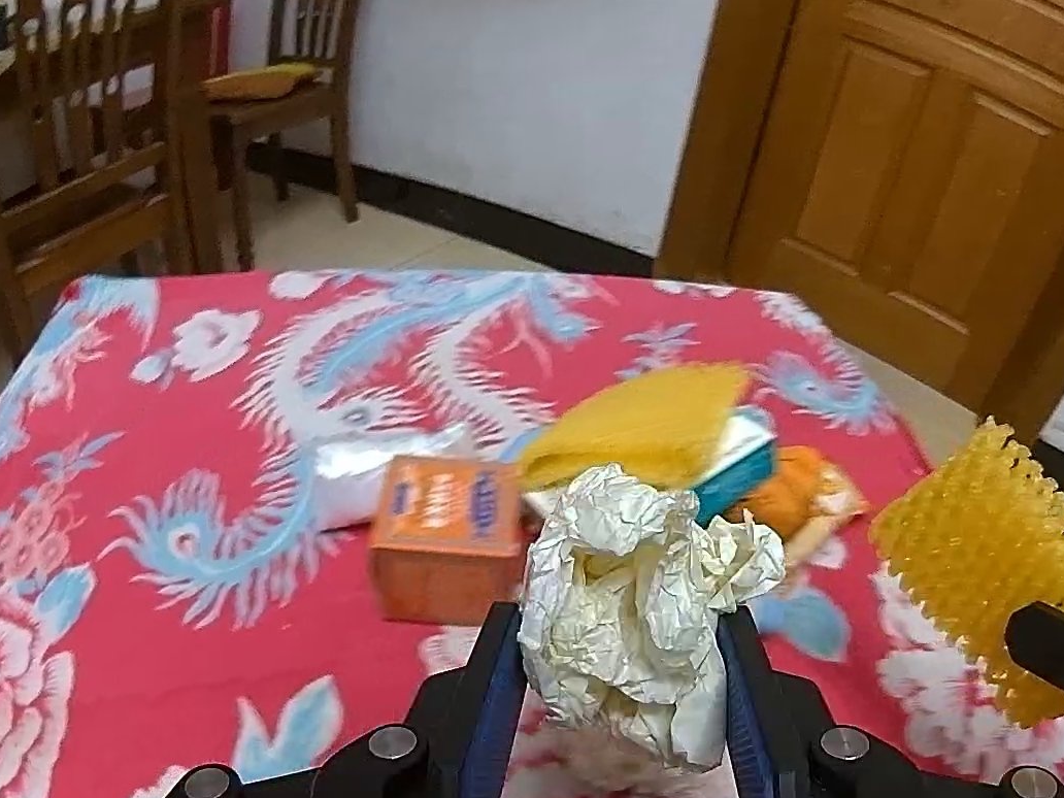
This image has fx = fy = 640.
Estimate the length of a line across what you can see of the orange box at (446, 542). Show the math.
Actual size ~ 6.0 cm
Endpoints: (440, 623), (454, 459)
Size in pixels = sqrt((454 - 440)**2 + (623 - 459)**2) = 165 px
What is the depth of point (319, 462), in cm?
23.1
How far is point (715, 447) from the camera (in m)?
0.237
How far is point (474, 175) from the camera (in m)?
1.538
